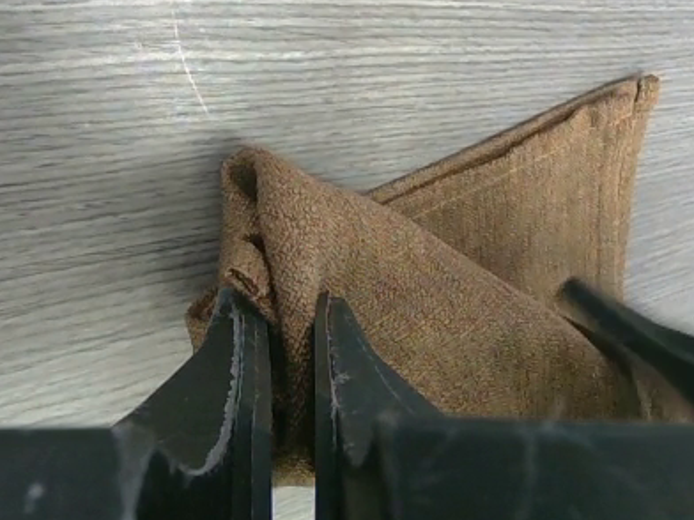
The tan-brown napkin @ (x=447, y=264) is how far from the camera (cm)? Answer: Roughly 18.1 cm
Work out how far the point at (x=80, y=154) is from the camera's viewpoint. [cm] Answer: Roughly 13.3 cm
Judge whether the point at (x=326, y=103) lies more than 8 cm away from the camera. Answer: Yes
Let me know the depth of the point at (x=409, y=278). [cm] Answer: Roughly 17.3 cm
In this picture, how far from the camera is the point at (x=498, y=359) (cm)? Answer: Roughly 18.3 cm
